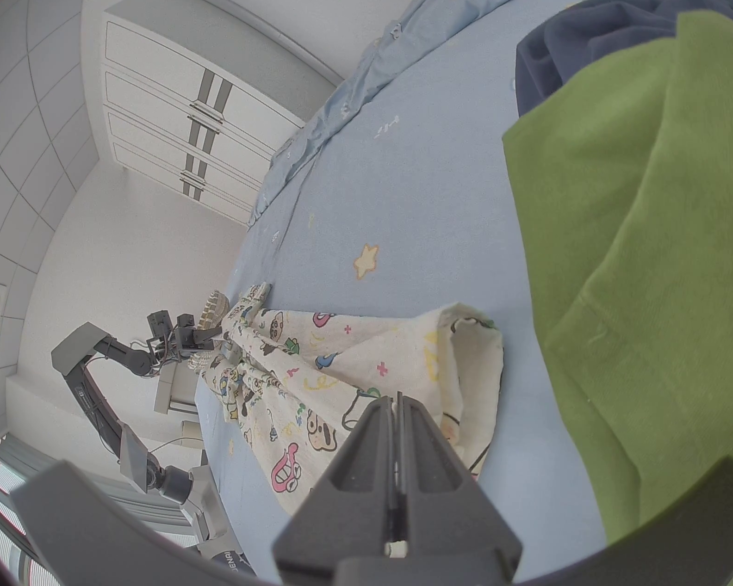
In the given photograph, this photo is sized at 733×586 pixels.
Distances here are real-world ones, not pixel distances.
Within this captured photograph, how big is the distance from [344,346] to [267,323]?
0.189 meters

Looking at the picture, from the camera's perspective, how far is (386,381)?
112 millimetres

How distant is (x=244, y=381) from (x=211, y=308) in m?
0.417

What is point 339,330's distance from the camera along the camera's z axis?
206mm

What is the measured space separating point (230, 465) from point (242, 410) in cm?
14.2

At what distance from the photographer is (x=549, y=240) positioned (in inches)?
2.61

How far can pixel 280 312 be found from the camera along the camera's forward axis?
0.318 metres

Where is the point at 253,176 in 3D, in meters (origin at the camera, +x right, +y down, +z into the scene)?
(-0.869, -0.863, 1.610)

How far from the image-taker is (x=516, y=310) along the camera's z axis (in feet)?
0.347

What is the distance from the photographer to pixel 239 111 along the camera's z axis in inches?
41.91

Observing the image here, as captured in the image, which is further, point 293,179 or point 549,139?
point 293,179

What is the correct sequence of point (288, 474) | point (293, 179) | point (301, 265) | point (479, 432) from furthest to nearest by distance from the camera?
1. point (293, 179)
2. point (301, 265)
3. point (288, 474)
4. point (479, 432)

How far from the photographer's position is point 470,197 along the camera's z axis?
0.498ft

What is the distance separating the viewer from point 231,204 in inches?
78.85

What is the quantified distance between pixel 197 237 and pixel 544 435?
2.934m

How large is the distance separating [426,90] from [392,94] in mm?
133

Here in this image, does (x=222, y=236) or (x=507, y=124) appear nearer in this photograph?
(x=507, y=124)

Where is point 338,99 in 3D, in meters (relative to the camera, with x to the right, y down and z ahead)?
(-0.084, -0.511, 0.522)

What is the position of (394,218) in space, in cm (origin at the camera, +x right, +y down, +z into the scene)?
(2.5, -7.0, 21.5)

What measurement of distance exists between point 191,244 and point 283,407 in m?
2.771

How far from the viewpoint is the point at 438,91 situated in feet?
0.783

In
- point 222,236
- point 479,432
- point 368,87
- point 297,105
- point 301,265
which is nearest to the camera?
point 479,432

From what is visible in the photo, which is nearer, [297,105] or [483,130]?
[483,130]
